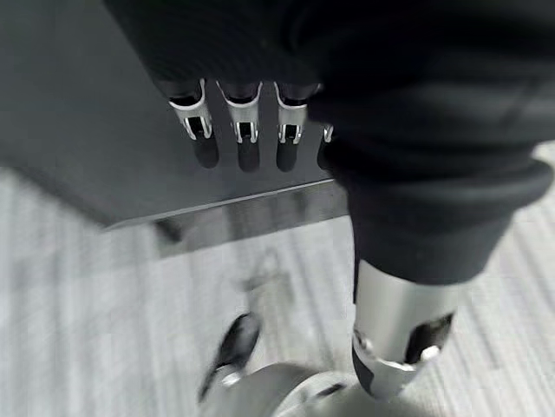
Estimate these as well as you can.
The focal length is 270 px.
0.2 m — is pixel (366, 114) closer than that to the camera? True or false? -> True.
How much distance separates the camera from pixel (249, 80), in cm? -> Depth: 7.7 cm.
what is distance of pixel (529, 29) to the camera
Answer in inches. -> It's roughly 1.4 in from the lens.
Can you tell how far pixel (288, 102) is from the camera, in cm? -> Around 12.2 cm.
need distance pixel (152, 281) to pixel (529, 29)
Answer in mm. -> About 675 mm.
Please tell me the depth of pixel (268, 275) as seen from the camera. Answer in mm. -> Looks like 640 mm.
